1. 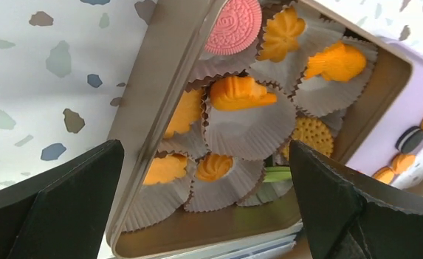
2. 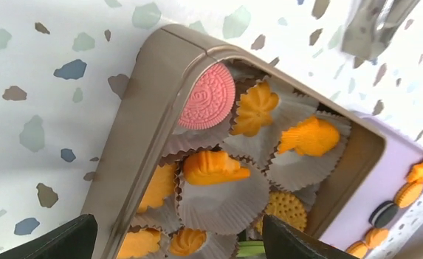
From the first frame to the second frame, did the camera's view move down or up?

up

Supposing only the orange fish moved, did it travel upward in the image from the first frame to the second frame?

no

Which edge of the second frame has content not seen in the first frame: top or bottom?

top

